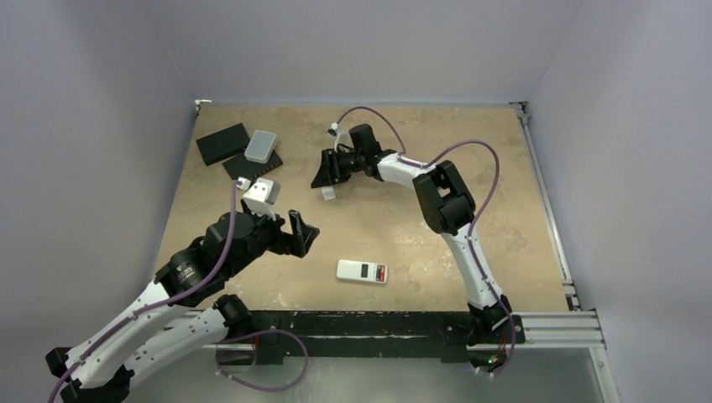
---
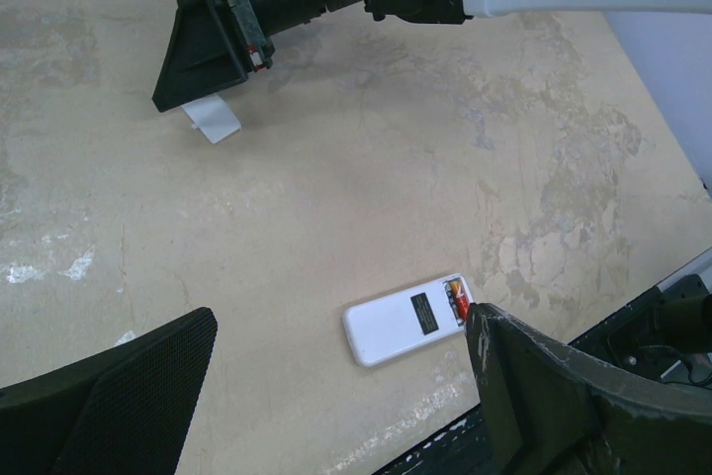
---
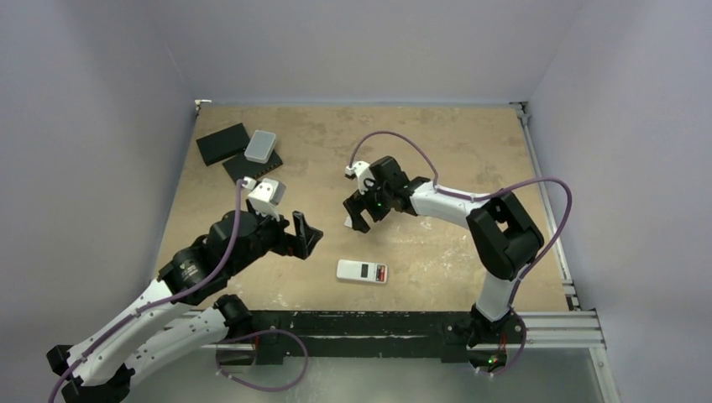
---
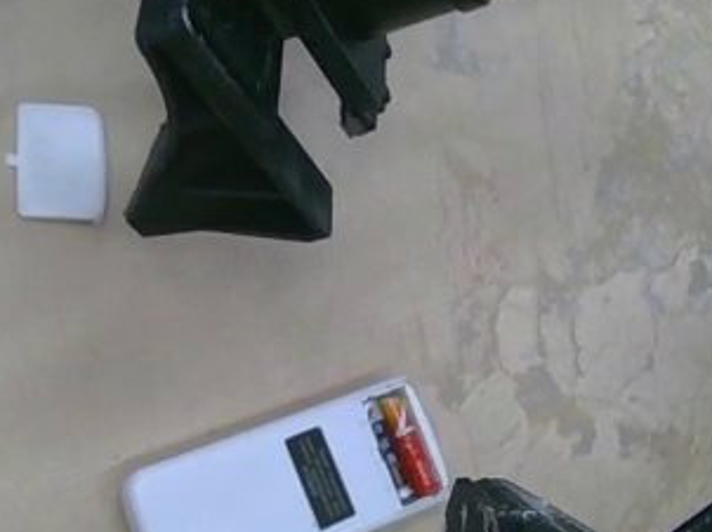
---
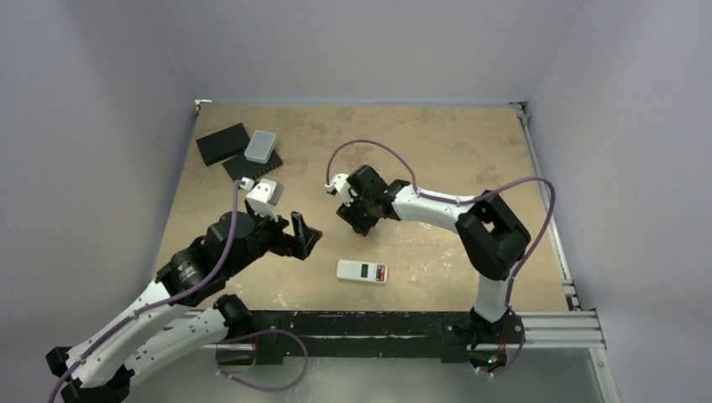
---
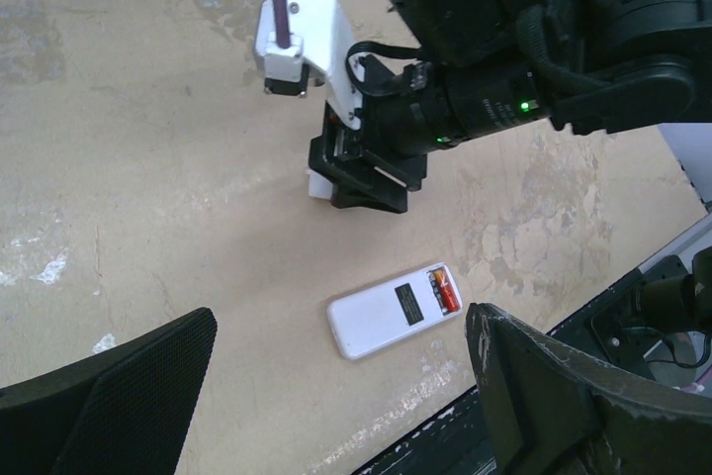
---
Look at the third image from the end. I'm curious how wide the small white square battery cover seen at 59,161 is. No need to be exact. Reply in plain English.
It measures about 4 cm.

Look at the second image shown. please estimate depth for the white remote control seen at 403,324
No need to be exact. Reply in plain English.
The depth is 38 cm.

